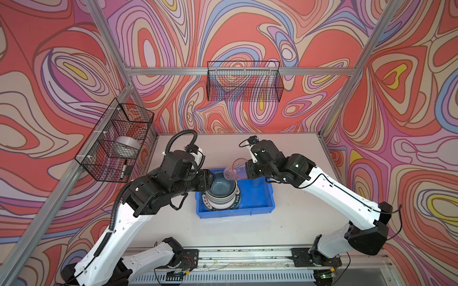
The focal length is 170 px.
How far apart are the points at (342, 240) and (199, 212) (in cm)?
54.1
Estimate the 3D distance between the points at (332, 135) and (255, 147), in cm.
90.0
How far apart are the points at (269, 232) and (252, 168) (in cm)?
39.4
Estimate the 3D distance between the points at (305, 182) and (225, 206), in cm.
49.5
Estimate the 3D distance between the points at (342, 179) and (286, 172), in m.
0.814
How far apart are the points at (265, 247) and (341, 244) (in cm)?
33.8
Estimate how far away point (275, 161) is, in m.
0.499
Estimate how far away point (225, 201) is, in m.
0.809
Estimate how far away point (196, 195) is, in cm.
83.9
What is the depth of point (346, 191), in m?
0.437
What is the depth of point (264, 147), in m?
0.489
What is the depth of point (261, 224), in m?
0.847
